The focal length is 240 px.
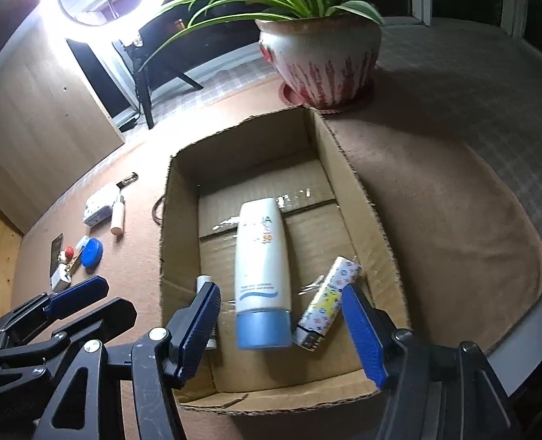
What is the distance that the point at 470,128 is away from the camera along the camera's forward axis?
0.24m

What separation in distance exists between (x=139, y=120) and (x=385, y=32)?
0.69 meters

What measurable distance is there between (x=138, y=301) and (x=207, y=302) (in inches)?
8.39

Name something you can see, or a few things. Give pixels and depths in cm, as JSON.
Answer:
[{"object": "small patterned stick", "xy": [327, 303], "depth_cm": 18.1}, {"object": "white tube", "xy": [261, 261], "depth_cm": 19.7}, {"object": "potted plant", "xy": [320, 58], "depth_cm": 22.3}]

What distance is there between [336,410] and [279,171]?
25.4 cm

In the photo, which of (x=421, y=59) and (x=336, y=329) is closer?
(x=336, y=329)

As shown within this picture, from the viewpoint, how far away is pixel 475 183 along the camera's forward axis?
0.679 feet

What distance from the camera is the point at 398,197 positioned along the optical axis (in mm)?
226

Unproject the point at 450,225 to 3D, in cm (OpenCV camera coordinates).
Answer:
(18.3, 0.5, 19.6)

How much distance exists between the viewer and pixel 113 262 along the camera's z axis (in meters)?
0.29

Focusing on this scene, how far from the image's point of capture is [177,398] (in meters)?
0.13

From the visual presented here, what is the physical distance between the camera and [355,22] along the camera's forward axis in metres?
0.18

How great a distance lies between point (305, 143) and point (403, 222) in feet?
0.47

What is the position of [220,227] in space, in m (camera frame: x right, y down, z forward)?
(-0.056, 0.008, 0.262)

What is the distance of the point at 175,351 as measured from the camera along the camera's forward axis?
6.8 cm

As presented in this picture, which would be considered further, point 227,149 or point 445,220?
point 227,149

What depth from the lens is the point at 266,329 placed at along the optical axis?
16.5 centimetres

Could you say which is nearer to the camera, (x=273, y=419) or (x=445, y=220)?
(x=273, y=419)
